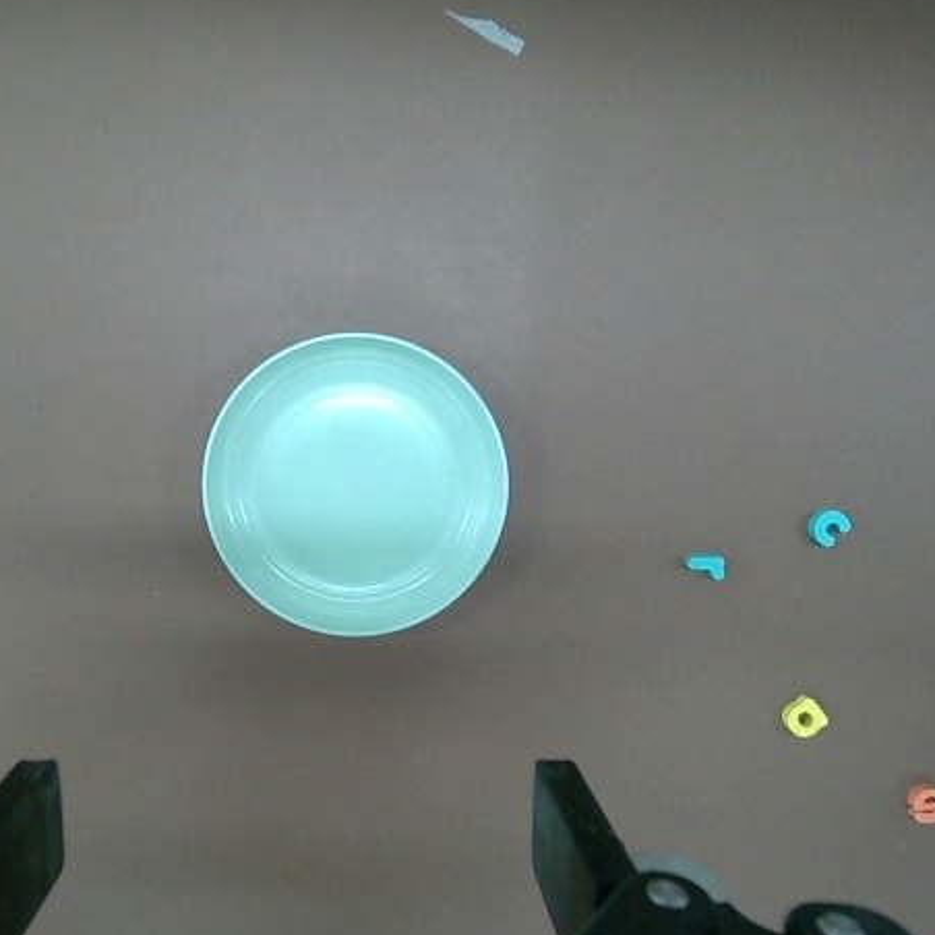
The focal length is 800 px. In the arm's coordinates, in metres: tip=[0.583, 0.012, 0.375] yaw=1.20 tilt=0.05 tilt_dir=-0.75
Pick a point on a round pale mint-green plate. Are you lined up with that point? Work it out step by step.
Round pale mint-green plate: pixel (354, 480)
Where the gripper would land: (345, 490)
Gap right in the image ≈ 0.006 m
Gap up in the image ≈ 0.007 m
Image right, in the arm's axes = (cos(yaw), sin(yaw)) = (cos(1.20), sin(1.20)) = (0.362, 0.932)
Image up, in the arm's axes = (-sin(yaw), cos(yaw)) = (-0.932, 0.362)
Move = gap right × image right + gap up × image up = 0.006 × (0.362, 0.932) + 0.007 × (-0.932, 0.362) = (-0.004, 0.008) m
New position = tip + move = (0.583, 0.012) + (-0.004, 0.008) = (0.579, 0.020) m
Distance to move = √((-0.004)² + 0.008²) = 0.009 m
Lined up (within 0.02 m)? 0.009 < 0.02, so yes
